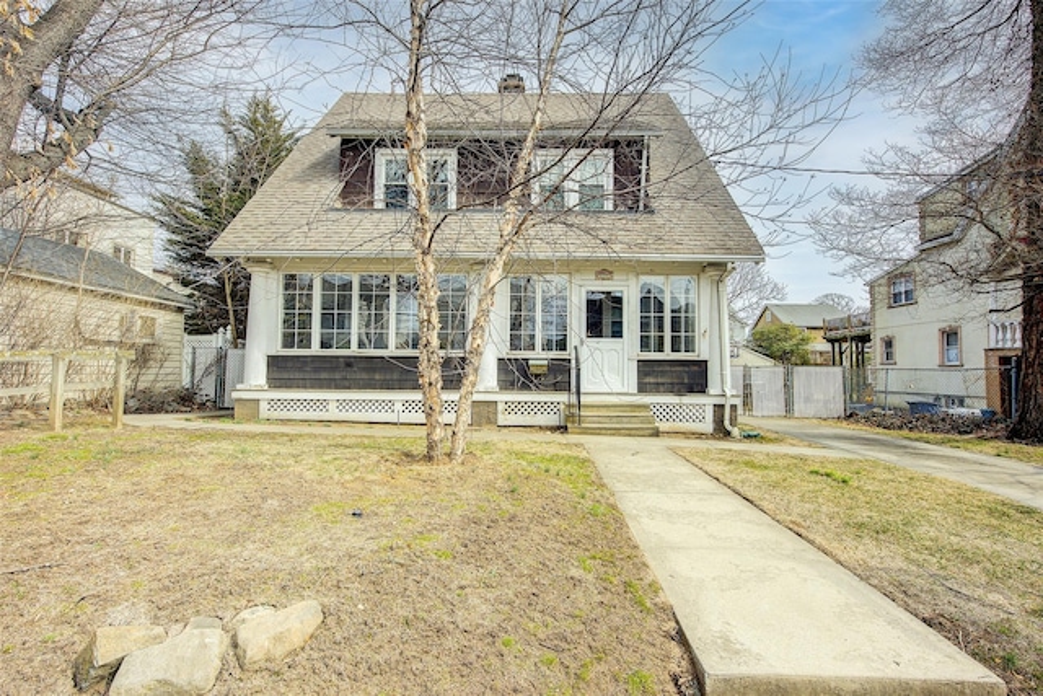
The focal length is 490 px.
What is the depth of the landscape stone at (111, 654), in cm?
197.7
